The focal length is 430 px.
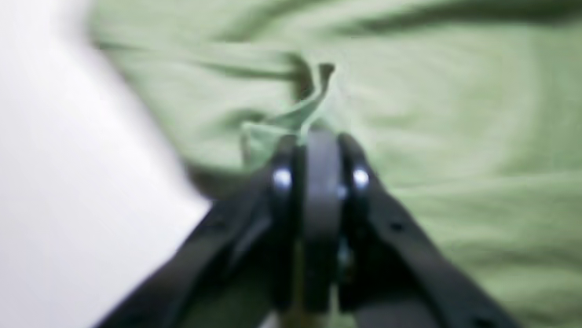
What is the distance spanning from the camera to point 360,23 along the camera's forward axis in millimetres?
283

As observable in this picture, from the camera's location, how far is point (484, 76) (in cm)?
27.9

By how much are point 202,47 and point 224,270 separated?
223 mm

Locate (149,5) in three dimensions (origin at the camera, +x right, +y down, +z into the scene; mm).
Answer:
(-91, -103, 287)

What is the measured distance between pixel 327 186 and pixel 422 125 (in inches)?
7.13

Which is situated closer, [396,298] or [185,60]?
[396,298]

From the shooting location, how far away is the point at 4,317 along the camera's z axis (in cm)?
24.4

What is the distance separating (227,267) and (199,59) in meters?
0.216

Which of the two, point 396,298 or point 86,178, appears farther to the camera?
point 86,178

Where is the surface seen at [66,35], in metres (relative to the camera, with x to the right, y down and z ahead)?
(-0.147, -0.084, 0.291)

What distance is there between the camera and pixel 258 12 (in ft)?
0.916

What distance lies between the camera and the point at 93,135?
27.3 cm

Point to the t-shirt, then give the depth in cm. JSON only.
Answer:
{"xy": [506, 135], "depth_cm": 26.2}

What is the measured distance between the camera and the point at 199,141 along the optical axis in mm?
259

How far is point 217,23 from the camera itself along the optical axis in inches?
10.99

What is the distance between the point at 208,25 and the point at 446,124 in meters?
0.163

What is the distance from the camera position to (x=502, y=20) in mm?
292
